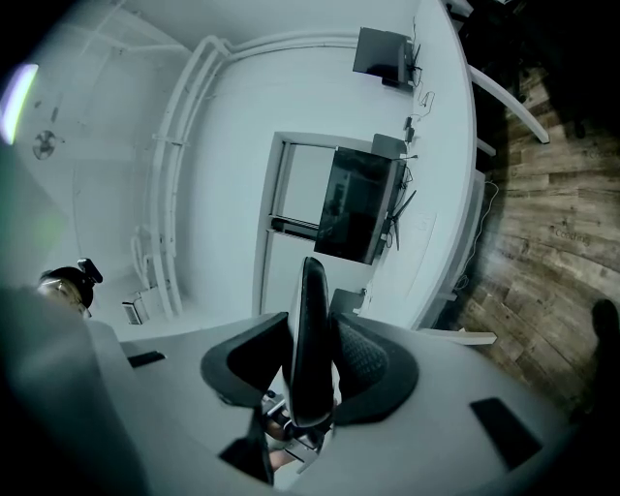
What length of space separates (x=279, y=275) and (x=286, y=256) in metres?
0.235

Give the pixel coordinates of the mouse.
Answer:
(312, 339)

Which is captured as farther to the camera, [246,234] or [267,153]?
[246,234]

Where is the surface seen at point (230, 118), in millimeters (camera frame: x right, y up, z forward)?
(-795, 1244, 1066)

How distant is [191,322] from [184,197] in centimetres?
163.3

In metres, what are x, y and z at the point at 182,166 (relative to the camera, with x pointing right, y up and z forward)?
(-1.516, 0.932, 1.277)

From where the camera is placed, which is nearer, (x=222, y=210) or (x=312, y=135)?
(x=312, y=135)

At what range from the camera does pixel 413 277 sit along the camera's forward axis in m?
0.530

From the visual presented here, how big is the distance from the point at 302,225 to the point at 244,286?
2.878 feet

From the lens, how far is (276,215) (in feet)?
4.453

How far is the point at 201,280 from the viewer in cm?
162.0

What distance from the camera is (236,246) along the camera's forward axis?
1.334 m

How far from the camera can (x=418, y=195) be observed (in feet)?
2.023

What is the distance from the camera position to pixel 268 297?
1586 millimetres

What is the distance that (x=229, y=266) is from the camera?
142.3cm

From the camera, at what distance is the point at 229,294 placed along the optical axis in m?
1.524

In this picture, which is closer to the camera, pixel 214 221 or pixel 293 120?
pixel 293 120

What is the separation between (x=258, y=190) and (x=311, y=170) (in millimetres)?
493
